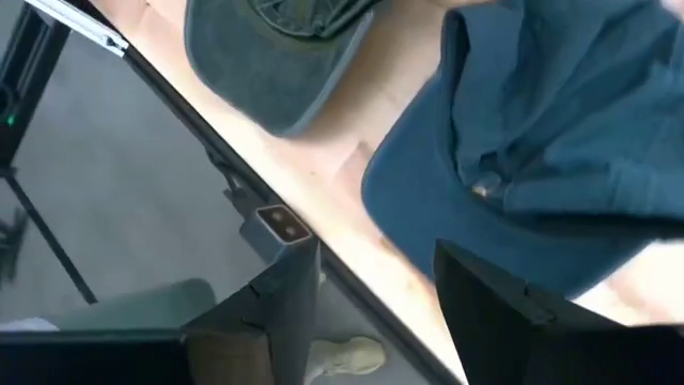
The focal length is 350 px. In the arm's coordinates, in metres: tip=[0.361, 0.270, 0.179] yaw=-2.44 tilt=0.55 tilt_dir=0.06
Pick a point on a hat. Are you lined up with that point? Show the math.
Hat: pixel (271, 47)
Where the gripper would land: (460, 210)
Gap right in the picture ≈ -0.170 m
Gap up in the picture ≈ 0.145 m
Picture right, in the arm's axes = (cos(yaw), sin(yaw)) = (cos(-2.44), sin(-2.44)) = (-0.764, -0.645)
Picture up, in the arm's axes = (-sin(yaw), cos(yaw)) = (0.645, -0.764)
Move = gap right × picture right + gap up × picture up = -0.170 × (-0.764, -0.645) + 0.145 × (0.645, -0.764) = (0.223, -0.001) m
New position = tip + move = (0.361, 0.270) + (0.223, -0.001) = (0.584, 0.269) m
Distance to move = √(0.223² + (-0.001)²) = 0.223 m
Lined up (within 0.02 m)? 0.223 ≥ 0.02, so no
